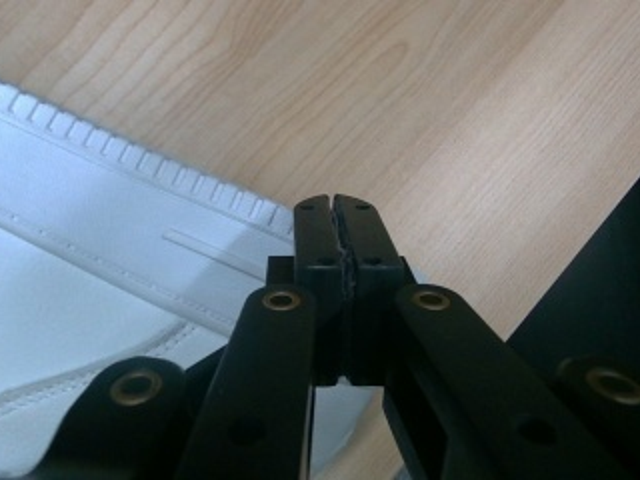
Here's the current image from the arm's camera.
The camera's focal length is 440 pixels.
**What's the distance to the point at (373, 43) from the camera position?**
20.3 centimeters

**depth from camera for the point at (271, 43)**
19.8 centimeters

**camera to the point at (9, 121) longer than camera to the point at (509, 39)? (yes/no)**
No

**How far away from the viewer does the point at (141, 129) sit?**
19.0 centimeters

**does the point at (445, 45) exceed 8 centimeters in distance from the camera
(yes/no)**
Yes

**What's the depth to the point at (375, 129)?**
20.1 centimeters

